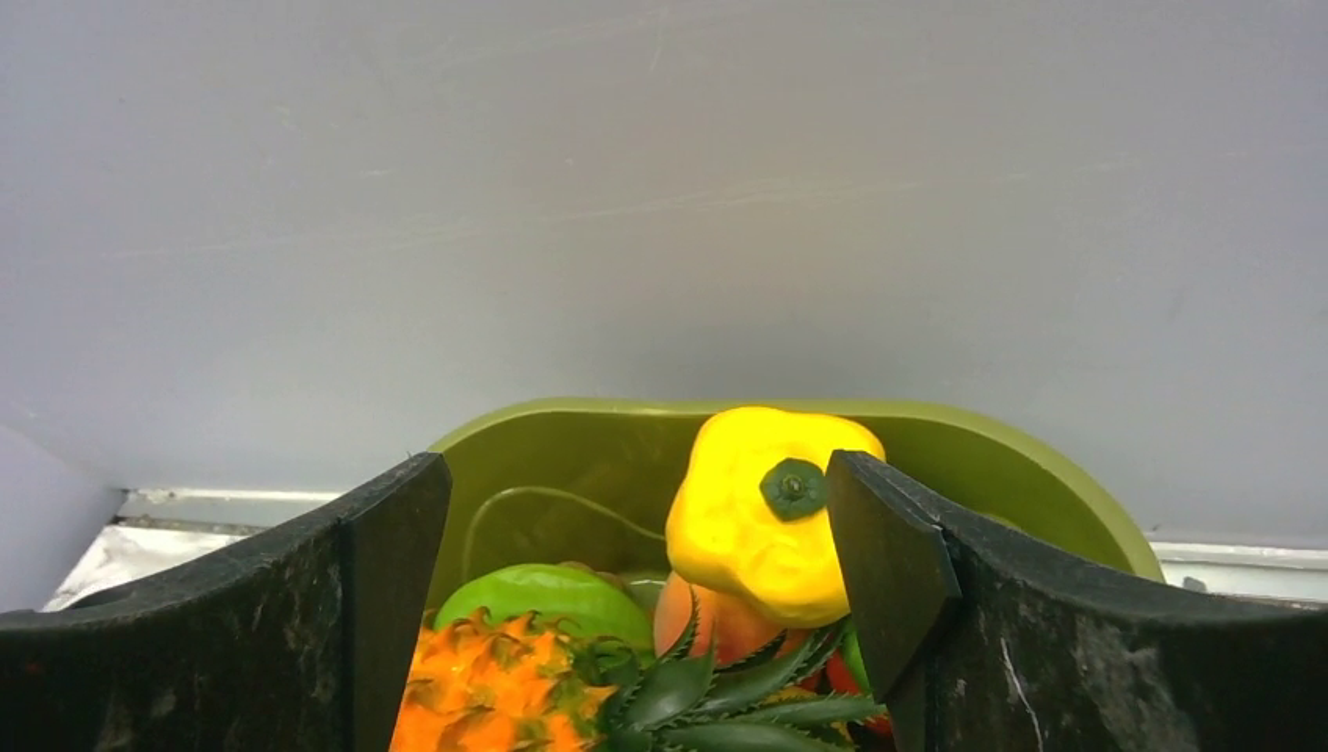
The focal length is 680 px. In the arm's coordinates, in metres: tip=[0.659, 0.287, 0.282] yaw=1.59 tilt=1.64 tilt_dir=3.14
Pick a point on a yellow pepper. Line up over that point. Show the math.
Yellow pepper: pixel (749, 539)
Going straight down, the gripper lands at: (738, 671)
Offset right in the picture ≈ 0.013 m
Offset up in the picture ≈ 0.025 m
Picture right, in the arm's axes = (cos(yaw), sin(yaw)) = (cos(1.59), sin(1.59)) = (-0.019, 1.000)
Picture up, in the arm's axes = (-sin(yaw), cos(yaw)) = (-1.000, -0.019)
Move = offset right · picture right + offset up · picture up = 0.013 · (-0.019, 1.000) + 0.025 · (-1.000, -0.019) = (-0.025, 0.013) m
New position = tip + move = (0.659, 0.287) + (-0.025, 0.013) = (0.634, 0.300) m
Length of the move = √((-0.025)² + 0.013²) = 0.028 m
Already lined up (within 0.02 m)? 0.028 ≥ 0.02, so no
